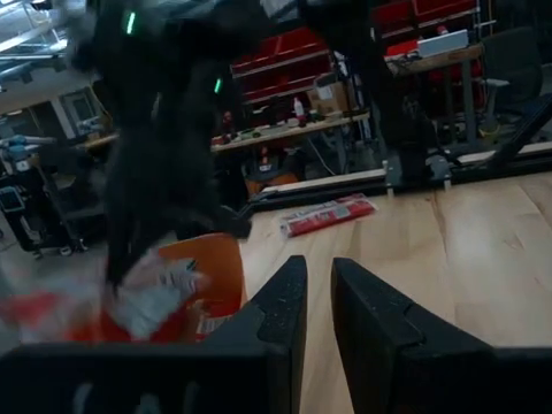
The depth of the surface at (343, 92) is 105.2 in.
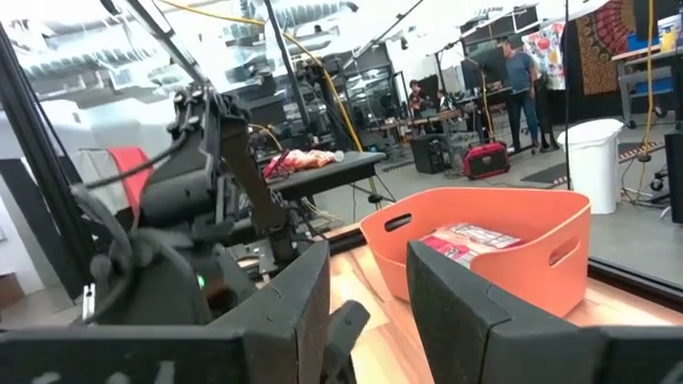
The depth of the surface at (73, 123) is 165.9 in.
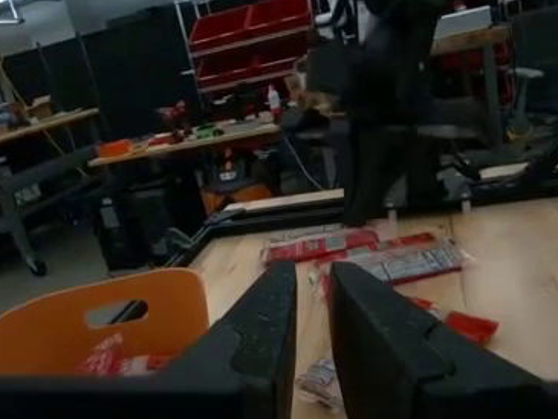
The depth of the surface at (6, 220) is 135.4 in.
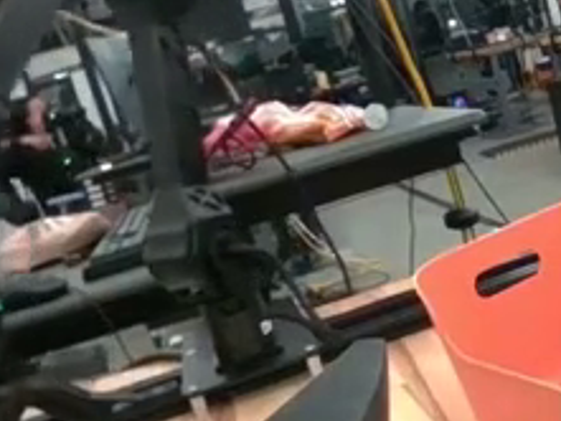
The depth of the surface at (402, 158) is 42.3 in.
